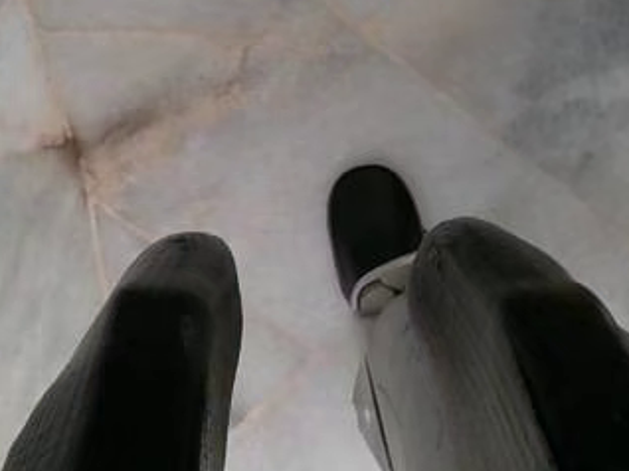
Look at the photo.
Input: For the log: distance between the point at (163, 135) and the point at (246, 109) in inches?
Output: About 2.8 inches.
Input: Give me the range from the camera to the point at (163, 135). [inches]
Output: The depth is 25.7 inches.
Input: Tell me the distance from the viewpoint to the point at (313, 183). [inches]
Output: Somewhere near 25.6 inches.
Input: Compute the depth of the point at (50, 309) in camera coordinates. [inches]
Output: The camera is 26.4 inches from the point at (50, 309).
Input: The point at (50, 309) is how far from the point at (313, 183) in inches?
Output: roughly 9.7 inches
